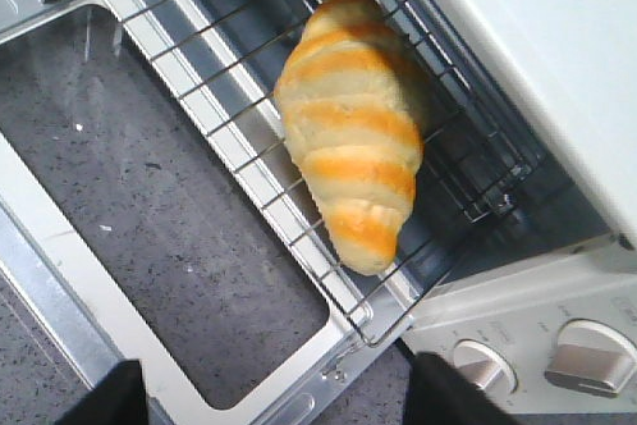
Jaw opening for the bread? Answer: 2.8 inches
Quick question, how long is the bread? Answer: 4.4 inches
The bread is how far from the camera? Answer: 11.2 inches
